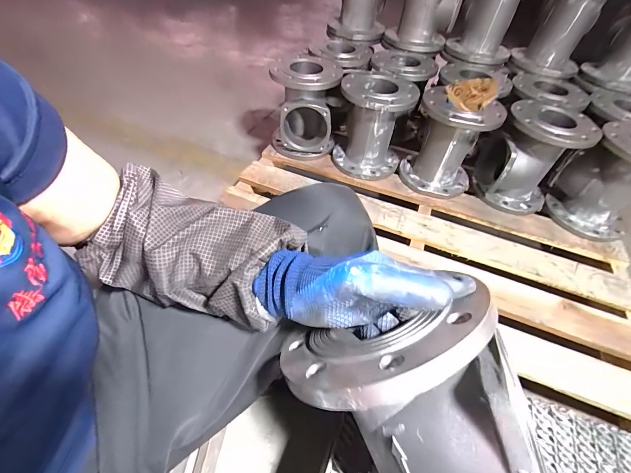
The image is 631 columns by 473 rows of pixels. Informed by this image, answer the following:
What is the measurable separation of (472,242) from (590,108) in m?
0.483

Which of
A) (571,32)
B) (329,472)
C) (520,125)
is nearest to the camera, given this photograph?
(329,472)

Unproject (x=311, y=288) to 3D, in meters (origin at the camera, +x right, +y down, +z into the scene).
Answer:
(-0.003, 0.041, 0.239)

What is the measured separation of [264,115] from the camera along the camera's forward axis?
1.429 metres

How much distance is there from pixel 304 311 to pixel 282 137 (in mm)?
847

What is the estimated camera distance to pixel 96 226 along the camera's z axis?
270mm

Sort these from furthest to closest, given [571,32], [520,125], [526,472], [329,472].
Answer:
[571,32] > [520,125] > [329,472] > [526,472]

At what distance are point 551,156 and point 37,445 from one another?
1026 mm

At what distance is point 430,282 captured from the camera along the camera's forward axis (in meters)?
0.221

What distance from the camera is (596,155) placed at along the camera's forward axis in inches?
30.86

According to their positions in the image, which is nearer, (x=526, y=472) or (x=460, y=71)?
(x=526, y=472)

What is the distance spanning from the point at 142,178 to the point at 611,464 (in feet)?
2.451

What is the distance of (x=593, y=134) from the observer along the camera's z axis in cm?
72.9

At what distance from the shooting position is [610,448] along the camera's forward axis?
1.524 feet

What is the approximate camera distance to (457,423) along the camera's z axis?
0.773 ft

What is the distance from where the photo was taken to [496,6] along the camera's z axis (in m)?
0.959

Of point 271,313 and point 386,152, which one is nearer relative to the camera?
point 271,313

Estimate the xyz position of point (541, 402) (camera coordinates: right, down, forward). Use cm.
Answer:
(36.8, 27.1, 49.7)

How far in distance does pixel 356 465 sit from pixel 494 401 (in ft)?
1.012

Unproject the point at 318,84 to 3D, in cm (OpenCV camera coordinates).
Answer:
(1.0, -41.8, 84.2)

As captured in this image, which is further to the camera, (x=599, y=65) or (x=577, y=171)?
(x=599, y=65)

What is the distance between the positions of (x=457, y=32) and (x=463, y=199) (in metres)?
0.678

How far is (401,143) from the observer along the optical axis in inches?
45.15
